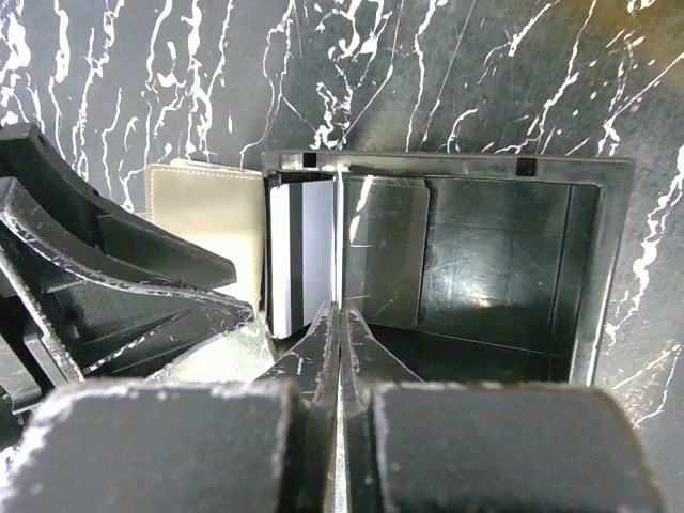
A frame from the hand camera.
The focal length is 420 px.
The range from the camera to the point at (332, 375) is 9 cm.
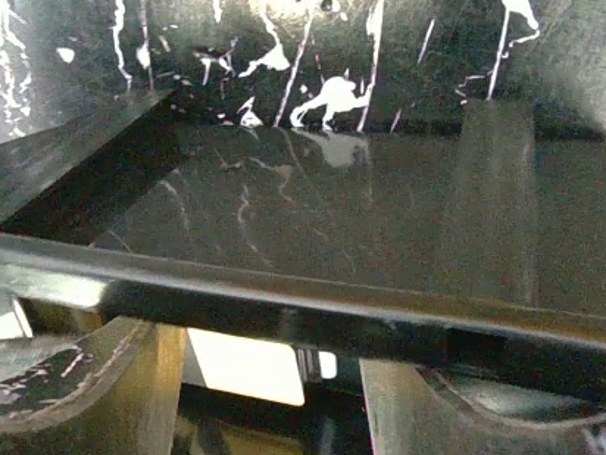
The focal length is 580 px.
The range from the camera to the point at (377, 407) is 12 cm.
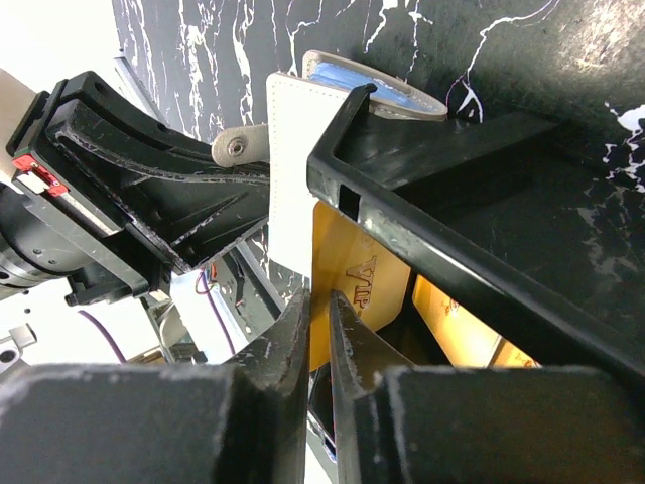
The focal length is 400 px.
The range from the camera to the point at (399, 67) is 16 cm.
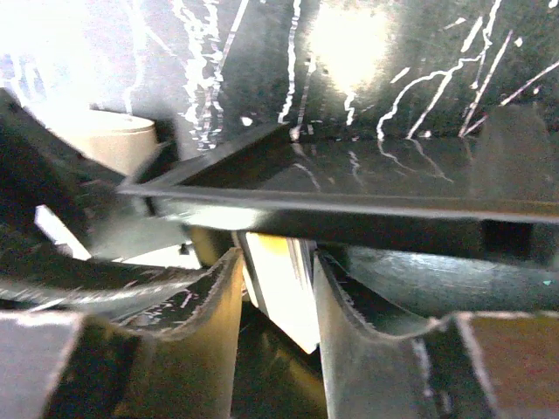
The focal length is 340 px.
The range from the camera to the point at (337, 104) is 14 cm.
